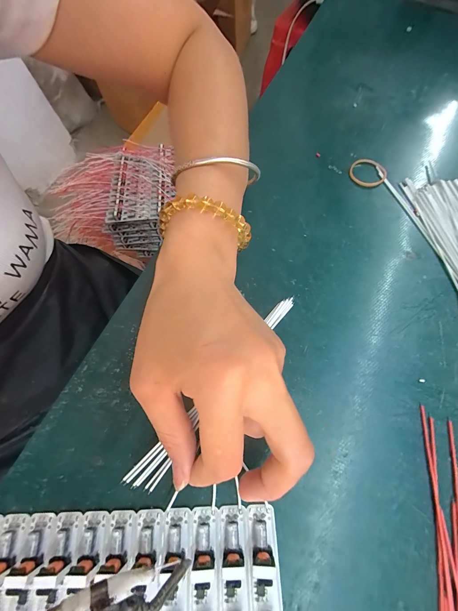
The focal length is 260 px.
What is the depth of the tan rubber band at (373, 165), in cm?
22.1
